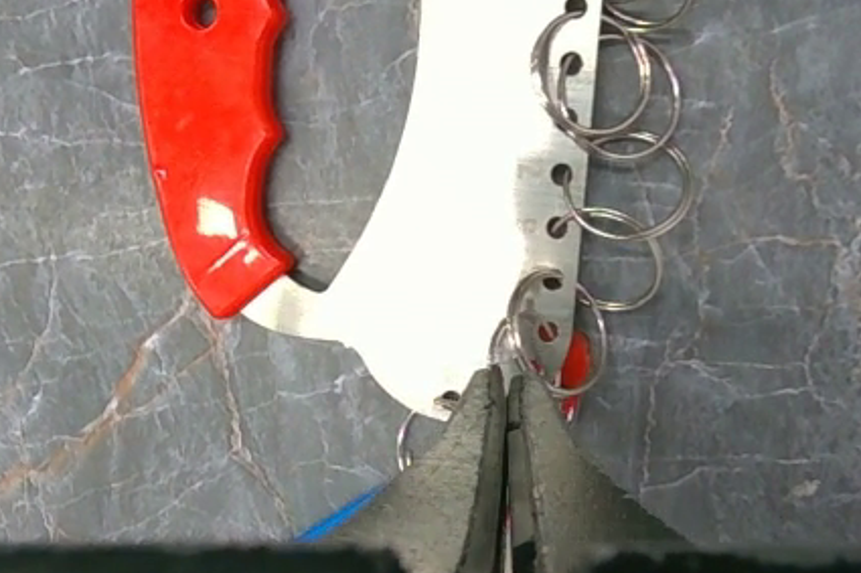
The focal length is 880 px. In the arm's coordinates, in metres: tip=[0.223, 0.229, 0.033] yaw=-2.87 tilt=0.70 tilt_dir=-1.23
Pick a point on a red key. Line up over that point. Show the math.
Red key: pixel (580, 369)
Going straight down, the gripper lands at: (514, 350)
Gap right in the image: about 0.012 m
Gap up in the image: about -0.004 m
Image right, in the arm's axes = (cos(yaw), sin(yaw)) = (cos(-2.87), sin(-2.87)) = (-0.963, -0.268)
Image up, in the arm's axes = (-sin(yaw), cos(yaw)) = (0.268, -0.963)
Move = gap right * image right + gap up * image up = 0.012 * (-0.963, -0.268) + (-0.004) * (0.268, -0.963) = (-0.013, 0.001) m
Goal = tip + move = (0.223, 0.229) + (-0.013, 0.001) = (0.210, 0.230) m
Length of the move = sqrt((-0.013)^2 + 0.001^2) = 0.013 m
Already lined up (within 0.02 m)? 0.013 < 0.02, so yes
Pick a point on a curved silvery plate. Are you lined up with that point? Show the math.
Curved silvery plate: pixel (473, 102)
Going straight down, the gripper lands at: (514, 350)
Gap right in the image: about -0.008 m
Gap up in the image: about 0.048 m
Image right, in the arm's axes = (cos(yaw), sin(yaw)) = (cos(-2.87), sin(-2.87)) = (-0.963, -0.268)
Image up, in the arm's axes = (-sin(yaw), cos(yaw)) = (0.268, -0.963)
Move = gap right * image right + gap up * image up = -0.008 * (-0.963, -0.268) + 0.048 * (0.268, -0.963) = (0.021, -0.044) m
Goal = tip + move = (0.223, 0.229) + (0.021, -0.044) = (0.244, 0.185) m
Length of the move = sqrt(0.021^2 + (-0.044)^2) = 0.049 m
Lined up (within 0.02 m)? 0.049 >= 0.02, so no
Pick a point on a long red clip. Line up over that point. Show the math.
Long red clip: pixel (205, 61)
Going straight down, the gripper lands at: (514, 350)
Gap right in the image: about -0.059 m
Gap up in the image: about 0.056 m
Image right, in the arm's axes = (cos(yaw), sin(yaw)) = (cos(-2.87), sin(-2.87)) = (-0.963, -0.268)
Image up, in the arm's axes = (-sin(yaw), cos(yaw)) = (0.268, -0.963)
Move = gap right * image right + gap up * image up = -0.059 * (-0.963, -0.268) + 0.056 * (0.268, -0.963) = (0.072, -0.038) m
Goal = tip + move = (0.223, 0.229) + (0.072, -0.038) = (0.295, 0.191) m
Length of the move = sqrt(0.072^2 + (-0.038)^2) = 0.081 m
Already lined up (within 0.02 m)? 0.081 >= 0.02, so no
